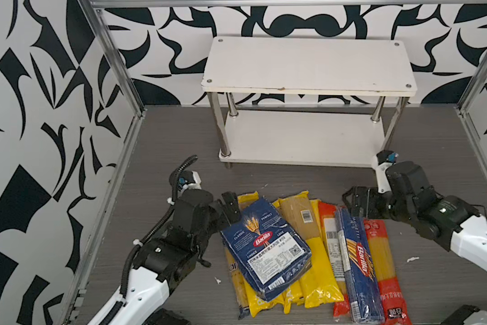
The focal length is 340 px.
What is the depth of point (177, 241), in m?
0.603
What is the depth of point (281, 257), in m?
0.771
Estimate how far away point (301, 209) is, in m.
0.925
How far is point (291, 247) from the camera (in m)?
0.783
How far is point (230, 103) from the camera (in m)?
1.071
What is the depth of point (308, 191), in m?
0.977
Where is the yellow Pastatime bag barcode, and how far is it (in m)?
(322, 286), 0.778 m
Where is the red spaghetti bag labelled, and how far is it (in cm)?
(332, 215), 91.8 cm
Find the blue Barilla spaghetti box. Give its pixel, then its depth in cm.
(362, 273), 80.4 cm
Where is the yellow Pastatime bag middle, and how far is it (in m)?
(295, 294), 0.790 m
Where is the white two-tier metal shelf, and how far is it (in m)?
(325, 102), 1.269 m
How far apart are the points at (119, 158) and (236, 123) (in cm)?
41.6
